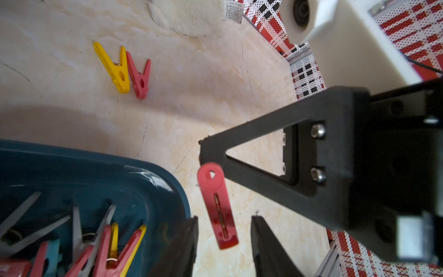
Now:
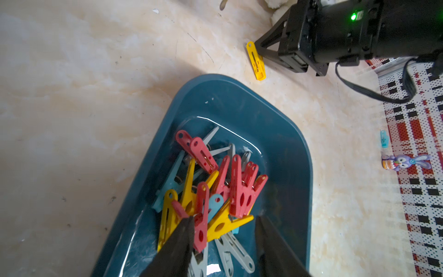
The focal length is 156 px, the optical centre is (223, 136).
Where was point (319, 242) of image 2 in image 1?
[236, 256]
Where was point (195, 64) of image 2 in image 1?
out of view
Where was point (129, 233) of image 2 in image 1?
out of view
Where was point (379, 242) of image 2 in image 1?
[296, 220]
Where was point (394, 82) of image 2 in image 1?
[302, 69]
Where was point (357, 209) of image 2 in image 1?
hidden
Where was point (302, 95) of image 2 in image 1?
[205, 100]
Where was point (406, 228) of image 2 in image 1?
hidden
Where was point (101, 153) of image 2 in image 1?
out of view
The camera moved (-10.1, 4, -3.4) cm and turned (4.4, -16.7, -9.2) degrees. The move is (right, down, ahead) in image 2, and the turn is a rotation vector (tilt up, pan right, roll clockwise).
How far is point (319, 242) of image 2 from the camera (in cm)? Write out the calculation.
In image 1: (236, 256)
Lens distortion: small, but non-square pixels can throw off triangulation
Estimated depth ≈ 25.6 cm
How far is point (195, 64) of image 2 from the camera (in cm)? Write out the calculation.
In image 1: out of view, so can't triangulate
Estimated depth ≈ 20.0 cm
